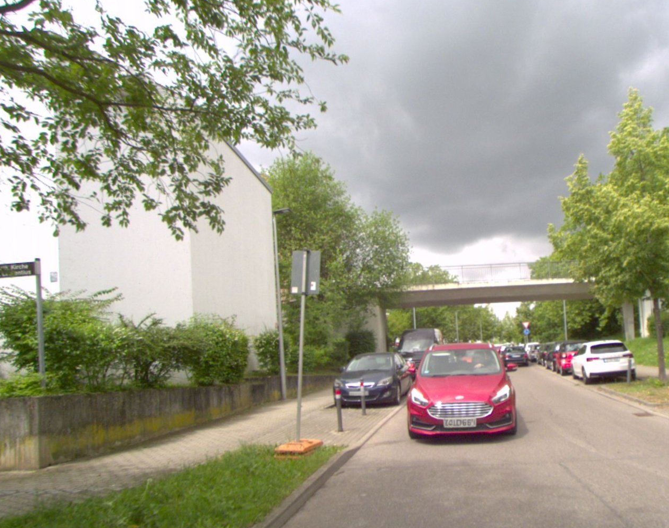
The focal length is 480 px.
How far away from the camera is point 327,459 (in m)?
6.76

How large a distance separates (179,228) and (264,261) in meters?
15.0

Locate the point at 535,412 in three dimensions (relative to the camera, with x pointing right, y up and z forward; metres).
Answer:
(4.96, -3.60, 10.80)

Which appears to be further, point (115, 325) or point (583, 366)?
point (583, 366)

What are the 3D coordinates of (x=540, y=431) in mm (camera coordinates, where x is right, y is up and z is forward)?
(4008, -3192, 8407)

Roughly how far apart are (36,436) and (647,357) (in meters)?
23.2

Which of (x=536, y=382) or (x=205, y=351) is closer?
(x=205, y=351)

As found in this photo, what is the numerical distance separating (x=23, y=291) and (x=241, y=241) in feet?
23.1

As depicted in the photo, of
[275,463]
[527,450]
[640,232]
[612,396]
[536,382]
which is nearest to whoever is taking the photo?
[275,463]

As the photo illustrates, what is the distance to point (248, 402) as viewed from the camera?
1379cm

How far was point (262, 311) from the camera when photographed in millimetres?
18900

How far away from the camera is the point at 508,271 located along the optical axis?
31.3m

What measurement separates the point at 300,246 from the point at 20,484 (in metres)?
18.1

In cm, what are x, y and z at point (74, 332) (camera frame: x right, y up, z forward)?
(-418, -123, 905)

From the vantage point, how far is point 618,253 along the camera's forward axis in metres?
10.8

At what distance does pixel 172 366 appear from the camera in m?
10.7

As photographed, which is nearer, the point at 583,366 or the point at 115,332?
the point at 115,332

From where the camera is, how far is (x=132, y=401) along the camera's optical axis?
365 inches

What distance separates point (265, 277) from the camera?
64.6ft

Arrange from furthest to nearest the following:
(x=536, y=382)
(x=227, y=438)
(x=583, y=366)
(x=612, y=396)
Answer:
1. (x=536, y=382)
2. (x=583, y=366)
3. (x=612, y=396)
4. (x=227, y=438)

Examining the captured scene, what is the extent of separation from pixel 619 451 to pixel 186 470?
639 centimetres

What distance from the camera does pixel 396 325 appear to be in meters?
42.0

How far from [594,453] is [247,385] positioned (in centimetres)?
1097
